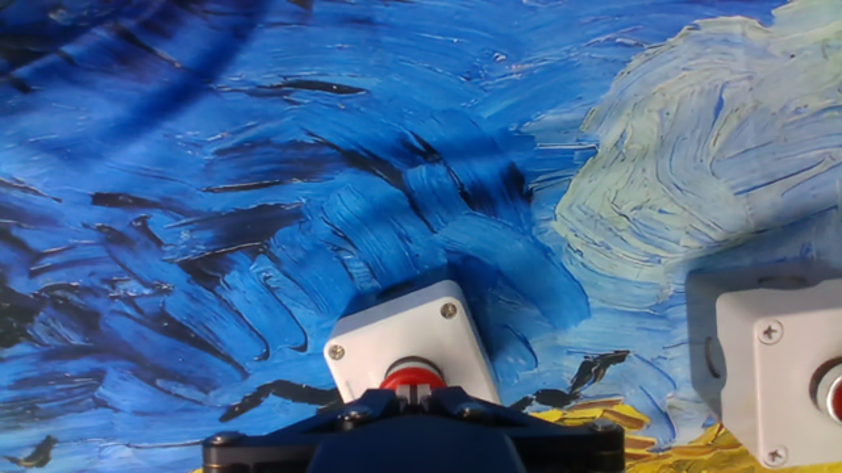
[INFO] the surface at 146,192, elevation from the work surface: 0 millimetres
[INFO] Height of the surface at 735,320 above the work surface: 62 millimetres
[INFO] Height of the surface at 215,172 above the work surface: 0 millimetres
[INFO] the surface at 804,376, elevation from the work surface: 82 millimetres
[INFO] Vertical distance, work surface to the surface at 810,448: 83 millimetres
